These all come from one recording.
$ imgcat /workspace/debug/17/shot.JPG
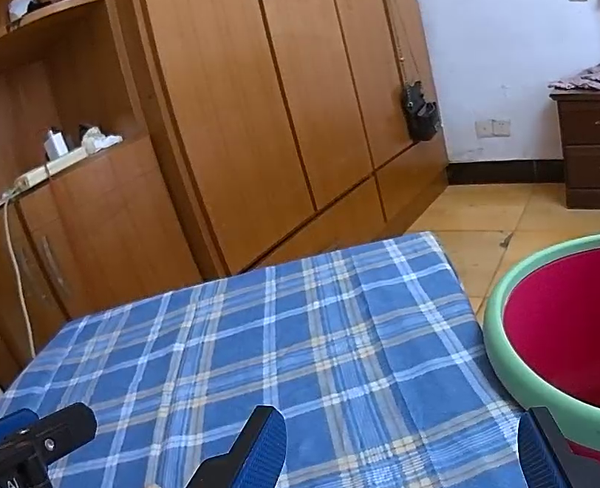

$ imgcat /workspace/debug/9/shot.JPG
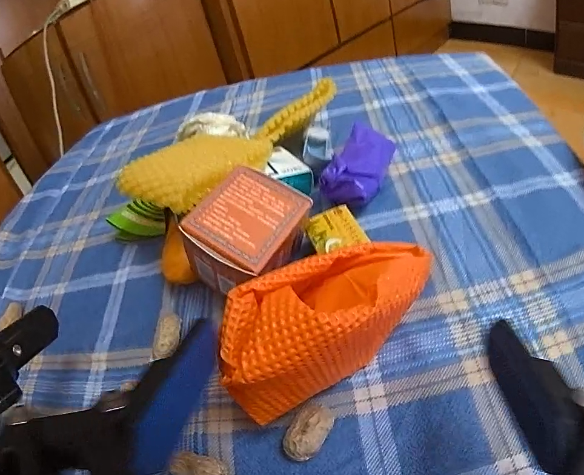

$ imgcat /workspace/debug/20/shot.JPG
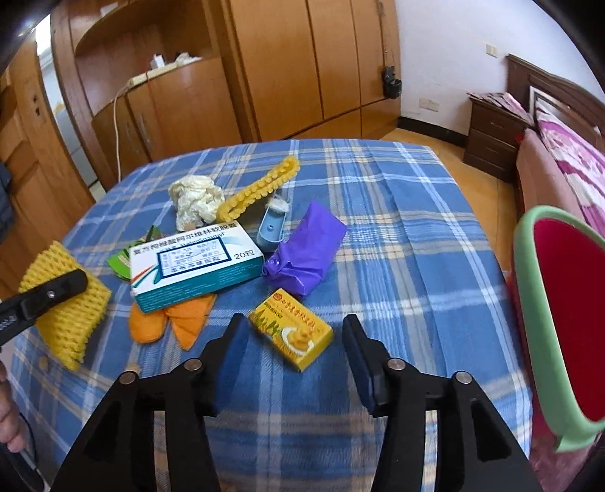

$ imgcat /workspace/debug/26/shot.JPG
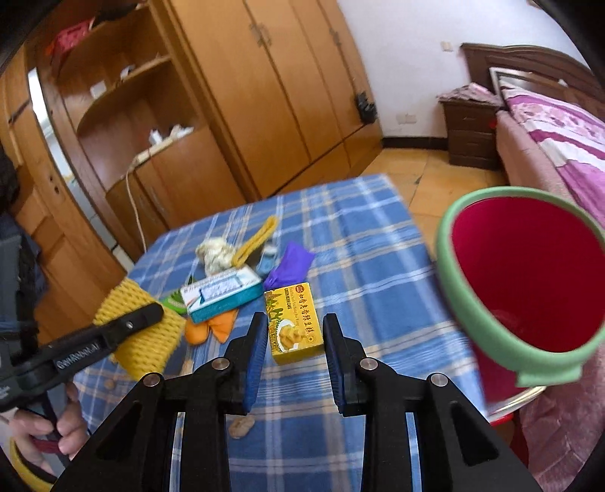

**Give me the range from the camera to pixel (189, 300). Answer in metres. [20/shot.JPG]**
Pixel (189, 300) is at a depth of 0.139 m.

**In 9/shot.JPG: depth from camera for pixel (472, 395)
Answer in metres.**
The camera is separated from pixel (472, 395) by 0.128 m.

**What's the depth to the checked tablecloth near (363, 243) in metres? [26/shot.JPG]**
The range from the camera to the checked tablecloth near (363, 243) is 0.271 m.

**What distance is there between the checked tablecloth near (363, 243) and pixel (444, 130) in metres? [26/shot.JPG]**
Going straight from the checked tablecloth near (363, 243) to pixel (444, 130) covers 1.997 m.

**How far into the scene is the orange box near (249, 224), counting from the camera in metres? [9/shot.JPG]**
Judging by eye, the orange box near (249, 224) is 0.168 m from the camera.

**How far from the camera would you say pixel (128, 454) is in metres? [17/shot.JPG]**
Pixel (128, 454) lies at roughly 0.337 m from the camera.

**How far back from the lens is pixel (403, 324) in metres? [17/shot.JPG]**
Pixel (403, 324) has a depth from the camera of 0.386 m.

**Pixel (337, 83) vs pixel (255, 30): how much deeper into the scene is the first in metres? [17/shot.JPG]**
Relative to the camera, pixel (337, 83) is deeper than pixel (255, 30) by 0.310 m.

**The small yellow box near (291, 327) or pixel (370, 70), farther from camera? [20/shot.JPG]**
From the camera's viewpoint, the farther of the small yellow box near (291, 327) and pixel (370, 70) is pixel (370, 70).

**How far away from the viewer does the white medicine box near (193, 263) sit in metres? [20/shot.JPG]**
Judging by eye, the white medicine box near (193, 263) is 0.135 m from the camera.

